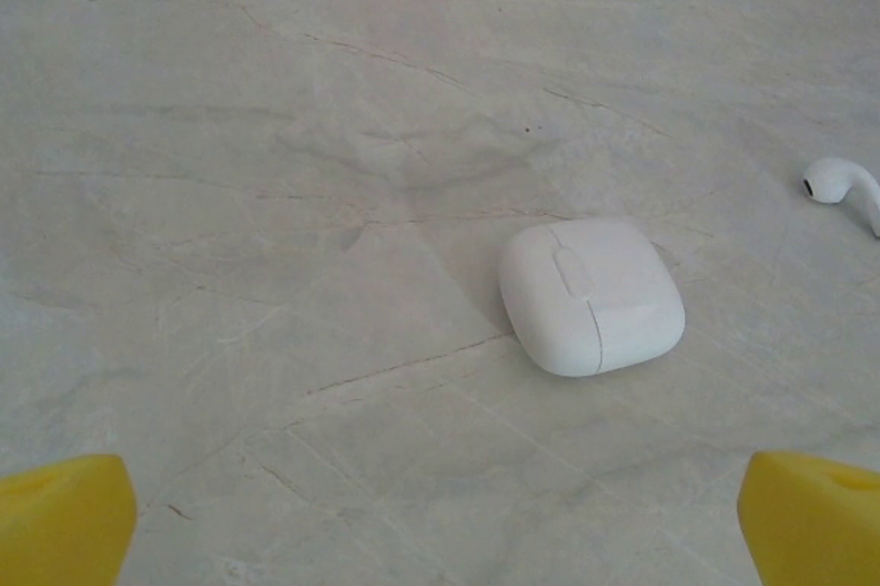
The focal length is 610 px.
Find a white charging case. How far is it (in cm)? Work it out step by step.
Location: (590, 295)
Edge pixels: (509, 315), (668, 273)
Apparent size = √((668 − 509)² + (315 − 273)²) = 164 px
Physical size ≈ 4.5 cm
Distance = focal length × physical size ÷ apparent size = 610 × 4.5 ÷ 164 = 16.7 cm
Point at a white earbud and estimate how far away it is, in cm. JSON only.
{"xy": [830, 177], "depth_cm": 20.2}
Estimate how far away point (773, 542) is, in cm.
8.8
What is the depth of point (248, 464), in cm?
14.6
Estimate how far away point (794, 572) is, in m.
0.083
